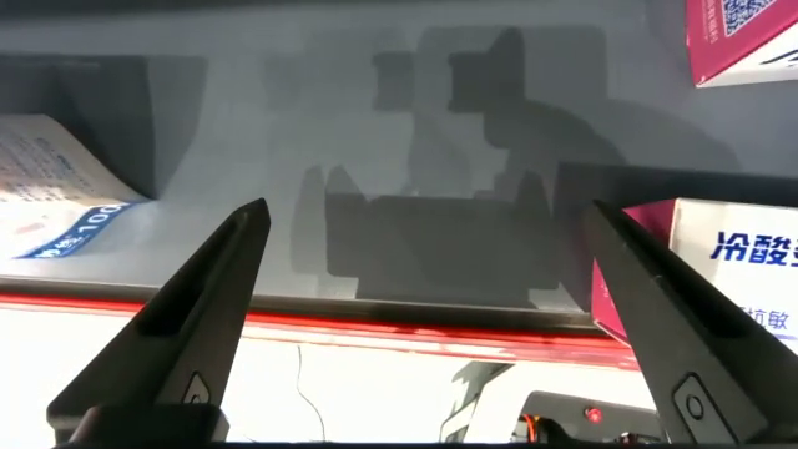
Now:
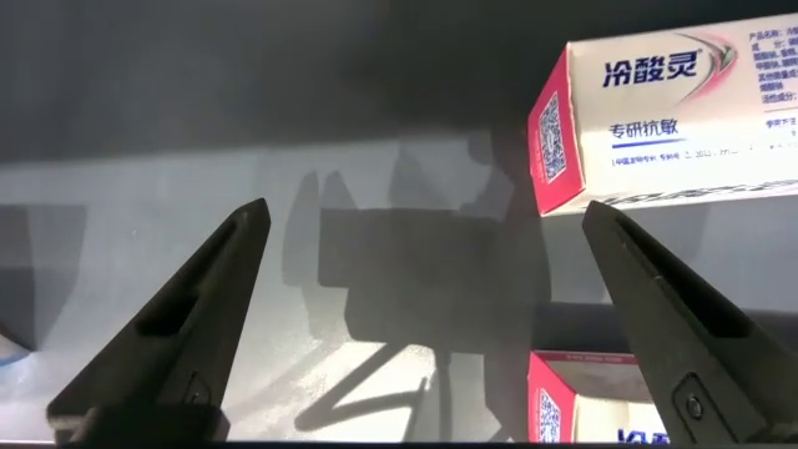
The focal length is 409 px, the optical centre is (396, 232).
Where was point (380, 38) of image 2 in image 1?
out of view
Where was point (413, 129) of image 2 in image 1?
out of view
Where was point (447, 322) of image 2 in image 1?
[583, 190]
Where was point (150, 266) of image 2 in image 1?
[272, 120]
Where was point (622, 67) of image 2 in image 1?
out of view
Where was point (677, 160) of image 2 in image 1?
out of view
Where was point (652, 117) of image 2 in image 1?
out of view
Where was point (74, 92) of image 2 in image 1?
out of view
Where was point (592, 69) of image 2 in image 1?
out of view
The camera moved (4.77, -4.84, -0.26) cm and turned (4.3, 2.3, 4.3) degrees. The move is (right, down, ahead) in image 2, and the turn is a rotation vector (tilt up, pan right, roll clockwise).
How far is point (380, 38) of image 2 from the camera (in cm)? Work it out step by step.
Match in image 1: out of view, so can't triangulate
Depth: about 19.0 cm
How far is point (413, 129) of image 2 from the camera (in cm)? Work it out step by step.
Match in image 1: out of view, so can't triangulate
Depth: about 18.3 cm
